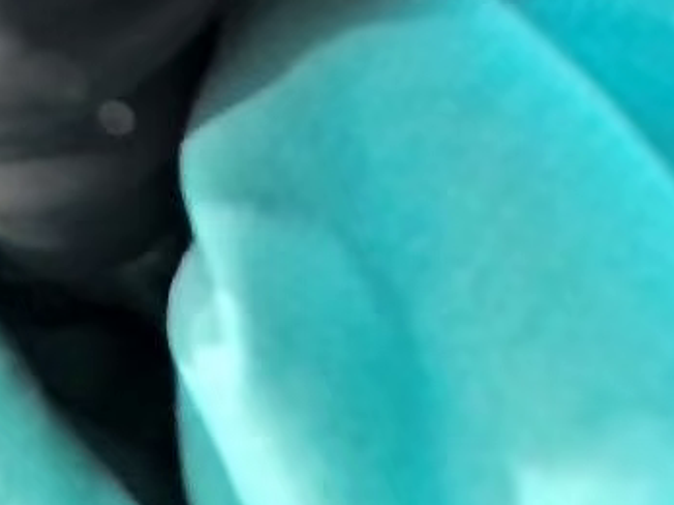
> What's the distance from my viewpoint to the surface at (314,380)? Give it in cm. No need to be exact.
Its depth is about 6 centimeters.
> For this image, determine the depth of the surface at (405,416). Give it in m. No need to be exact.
Somewhere near 0.06 meters.
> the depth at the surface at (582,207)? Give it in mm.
Maybe 65 millimeters.
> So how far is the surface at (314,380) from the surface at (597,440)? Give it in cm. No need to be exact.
Somewhere around 3 centimeters.
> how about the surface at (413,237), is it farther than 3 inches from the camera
Nope
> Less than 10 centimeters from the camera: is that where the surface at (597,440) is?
Yep
